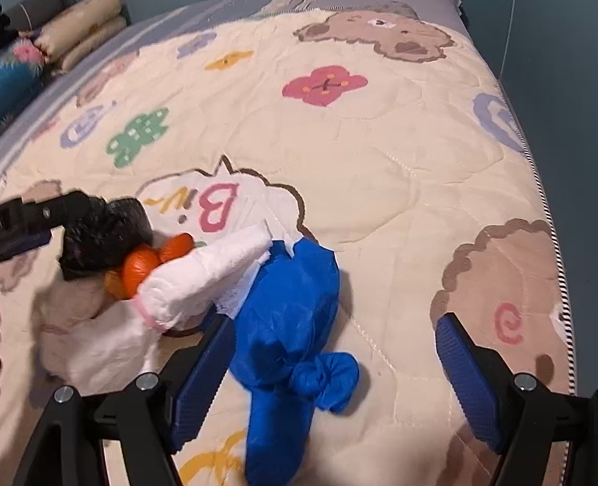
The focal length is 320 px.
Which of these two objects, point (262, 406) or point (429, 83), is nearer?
point (262, 406)

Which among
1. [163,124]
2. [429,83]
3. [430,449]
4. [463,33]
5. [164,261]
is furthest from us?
[463,33]

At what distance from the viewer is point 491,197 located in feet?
0.601

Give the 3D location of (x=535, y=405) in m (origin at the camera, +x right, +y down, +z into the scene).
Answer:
(0.057, 0.042, 0.055)

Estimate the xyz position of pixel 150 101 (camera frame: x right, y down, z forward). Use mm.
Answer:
(-211, -191, 374)

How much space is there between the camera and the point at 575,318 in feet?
1.690

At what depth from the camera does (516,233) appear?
165 millimetres

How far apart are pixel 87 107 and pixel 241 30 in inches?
12.47

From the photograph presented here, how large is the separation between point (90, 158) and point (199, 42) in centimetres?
29.2

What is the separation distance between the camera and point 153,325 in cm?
15.6

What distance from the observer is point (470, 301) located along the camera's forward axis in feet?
0.481

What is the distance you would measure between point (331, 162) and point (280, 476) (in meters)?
0.202

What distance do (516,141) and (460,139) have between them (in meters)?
0.063

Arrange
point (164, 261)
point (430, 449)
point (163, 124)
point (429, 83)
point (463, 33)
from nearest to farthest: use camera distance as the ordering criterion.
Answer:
point (430, 449), point (164, 261), point (429, 83), point (163, 124), point (463, 33)

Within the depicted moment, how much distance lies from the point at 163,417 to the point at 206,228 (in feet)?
0.543

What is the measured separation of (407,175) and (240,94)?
8.55 inches

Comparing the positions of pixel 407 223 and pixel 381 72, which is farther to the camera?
pixel 381 72

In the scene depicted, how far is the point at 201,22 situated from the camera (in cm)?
84.3

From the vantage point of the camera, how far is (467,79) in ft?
0.901

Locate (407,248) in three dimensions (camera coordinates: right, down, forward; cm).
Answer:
(6.1, 0.3, 17.3)

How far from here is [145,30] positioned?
108.4 centimetres

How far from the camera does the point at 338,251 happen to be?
0.603ft
